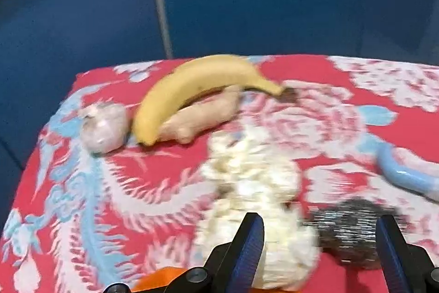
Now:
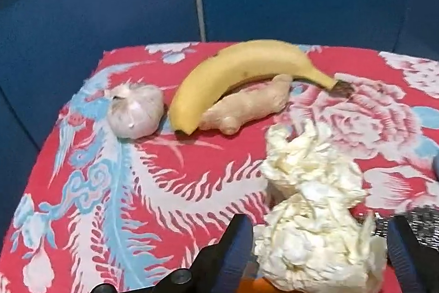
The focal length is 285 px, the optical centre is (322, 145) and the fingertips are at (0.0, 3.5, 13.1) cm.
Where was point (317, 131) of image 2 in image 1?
[255, 135]
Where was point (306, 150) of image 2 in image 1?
[244, 152]
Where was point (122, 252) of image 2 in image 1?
[96, 252]
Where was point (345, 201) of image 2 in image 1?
[277, 195]
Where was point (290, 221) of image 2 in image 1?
[226, 214]
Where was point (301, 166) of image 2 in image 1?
[240, 167]
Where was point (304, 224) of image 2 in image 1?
[237, 217]
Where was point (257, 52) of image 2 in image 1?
[210, 67]
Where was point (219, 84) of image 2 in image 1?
[176, 98]
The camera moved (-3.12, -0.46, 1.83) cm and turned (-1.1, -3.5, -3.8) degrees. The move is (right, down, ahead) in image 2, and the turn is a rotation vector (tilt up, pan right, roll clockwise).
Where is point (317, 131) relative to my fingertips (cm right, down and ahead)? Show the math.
Match in image 1: (255, 135)
Lens distortion: small
Corrected for the turn = (255, 135) rotated by (1.1, 3.5, 3.8) degrees = (274, 126)
Shift in x = 274 - 317 = -43 px
Pixels from centre = 274 - 322 = -48 px
Depth = (focal length * move right - pixels from centre * move ahead) / shift = (285 * (-3.12) - (-48) * 1.83) / (-43) = (-889.2 - (-87.84)) / (-43) = -801.36 / (-43) = 18.6 cm
Right of the camera = (x - centre x) * depth / focal length = (317 - 322) * 18.6 / 285 = -0.3 cm
Down from the camera = (y - centre y) * depth / focal length = (131 - 145) * 18.6 / 285 = -0.9 cm
From the fingertips = (right, down, depth) - fingertips = (-0.3, -0.9, 18.6) - (0.0, 3.5, 13.1) = (-0.3, -4.4, 5.5) cm
Is that point where the fingertips would close? no
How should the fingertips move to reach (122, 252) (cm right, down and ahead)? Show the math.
Match in image 1: (96, 252)
Lens distortion: too large to triangulate
Depth ≈ 14.5 cm
Right of the camera ≈ -13.2 cm
Down from the camera ≈ 7.0 cm
From the fingertips = (right, down, depth) - fingertips = (-13.2, 7.0, 14.5) - (0.0, 3.5, 13.1) = (-13.2, 3.5, 1.4) cm
Is that point where the fingertips would close? no
